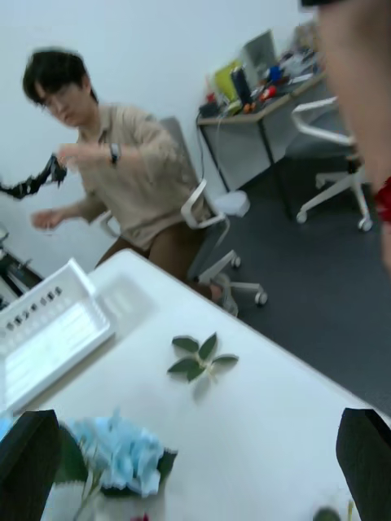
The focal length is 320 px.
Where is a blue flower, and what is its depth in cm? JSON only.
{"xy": [121, 453], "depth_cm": 41.5}
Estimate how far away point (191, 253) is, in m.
1.415
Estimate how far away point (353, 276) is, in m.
1.553
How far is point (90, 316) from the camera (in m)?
0.820
